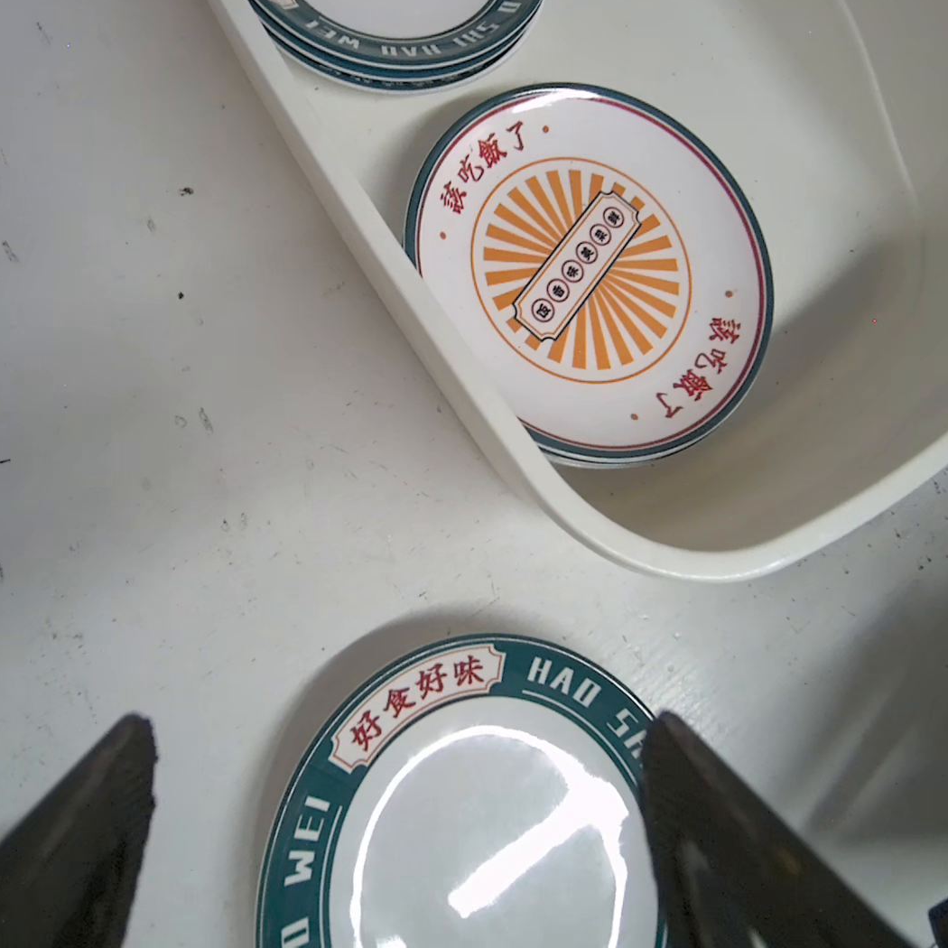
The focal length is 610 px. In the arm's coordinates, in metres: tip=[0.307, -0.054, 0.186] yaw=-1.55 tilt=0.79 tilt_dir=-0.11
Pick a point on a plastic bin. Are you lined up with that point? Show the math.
Plastic bin: at (846, 239)
Where the gripper would land if lowered straight down: (341, 653)
Gap right in the picture ≈ 0.281 m
Gap up in the picture ≈ 0.202 m
Picture right, in the arm's axes = (cos(yaw), sin(yaw)) = (cos(-1.55), sin(-1.55)) = (0.021, -1.000)
Picture up, in the arm's axes = (-sin(yaw), cos(yaw)) = (1.000, 0.021)
Move = gap right × picture right + gap up × picture up = 0.281 × (0.021, -1.000) + 0.202 × (1.000, 0.021) = (0.208, -0.277) m
Target = tip + move = (0.307, -0.054) + (0.208, -0.277) = (0.515, -0.331) m
Distance to move = √(0.208² + (-0.277)²) = 0.346 m
Lined up (within 0.02 m)? 0.346 ≥ 0.02, so no
